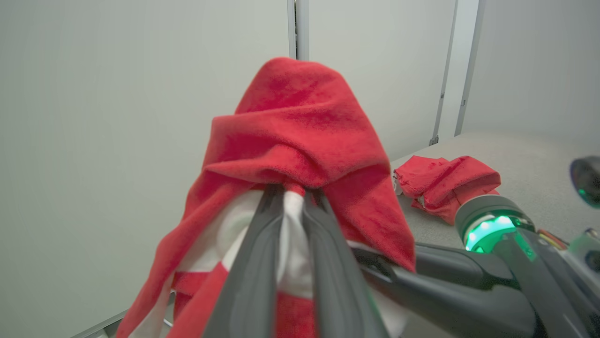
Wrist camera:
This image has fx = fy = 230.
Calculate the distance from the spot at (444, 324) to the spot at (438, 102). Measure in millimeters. Looks like 1514 mm.
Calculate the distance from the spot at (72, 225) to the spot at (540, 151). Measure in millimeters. Looks like 1372 mm.
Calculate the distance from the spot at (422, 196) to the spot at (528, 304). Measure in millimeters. Looks like 405 mm.
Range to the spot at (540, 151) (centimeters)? Roughly 75.2 cm.
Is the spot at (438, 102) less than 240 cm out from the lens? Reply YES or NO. YES
